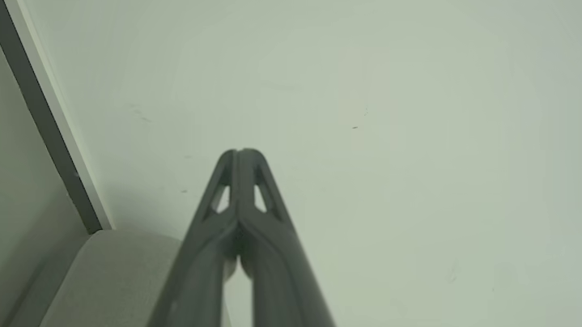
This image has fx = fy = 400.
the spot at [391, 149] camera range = 71.1 centimetres
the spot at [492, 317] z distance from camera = 91.9 centimetres
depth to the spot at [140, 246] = 75.2 centimetres
